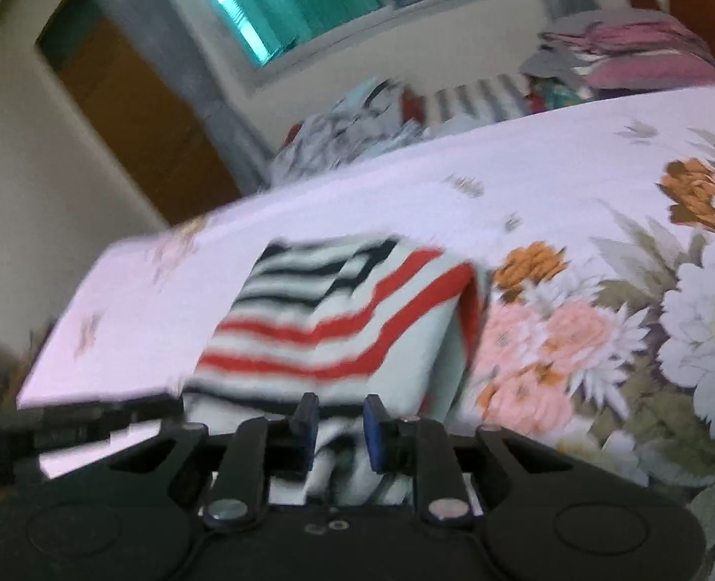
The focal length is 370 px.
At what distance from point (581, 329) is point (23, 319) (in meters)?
2.494

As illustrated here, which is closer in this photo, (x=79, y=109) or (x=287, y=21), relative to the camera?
(x=287, y=21)

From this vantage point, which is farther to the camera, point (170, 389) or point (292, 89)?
point (292, 89)

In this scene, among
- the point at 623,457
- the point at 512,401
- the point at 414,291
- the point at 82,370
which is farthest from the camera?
the point at 82,370

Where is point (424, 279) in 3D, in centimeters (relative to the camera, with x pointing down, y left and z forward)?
(-0.7, -4.6, 25.4)

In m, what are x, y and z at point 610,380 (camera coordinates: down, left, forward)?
(0.051, -0.152, 0.182)

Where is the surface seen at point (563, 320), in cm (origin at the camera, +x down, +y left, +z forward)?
(1.8, -14.0, 22.7)

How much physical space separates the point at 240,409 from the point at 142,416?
71 millimetres

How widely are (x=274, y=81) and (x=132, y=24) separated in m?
0.906

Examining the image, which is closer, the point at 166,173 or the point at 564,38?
the point at 564,38

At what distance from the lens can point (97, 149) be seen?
6.916 ft

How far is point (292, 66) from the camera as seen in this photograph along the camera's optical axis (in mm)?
1687

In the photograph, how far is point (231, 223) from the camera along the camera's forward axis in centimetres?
62.0

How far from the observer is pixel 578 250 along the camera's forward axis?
258mm

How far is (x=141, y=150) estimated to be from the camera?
2.116 metres

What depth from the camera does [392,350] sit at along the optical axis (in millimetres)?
224

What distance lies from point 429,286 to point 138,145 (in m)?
2.581

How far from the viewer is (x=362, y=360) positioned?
0.233m

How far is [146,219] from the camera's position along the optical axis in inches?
98.58

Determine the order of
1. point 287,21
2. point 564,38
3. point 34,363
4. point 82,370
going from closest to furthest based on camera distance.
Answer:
point 82,370 < point 564,38 < point 34,363 < point 287,21

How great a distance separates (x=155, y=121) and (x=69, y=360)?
1.948m

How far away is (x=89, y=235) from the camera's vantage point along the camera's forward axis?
205.4cm

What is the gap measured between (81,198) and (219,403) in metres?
2.618
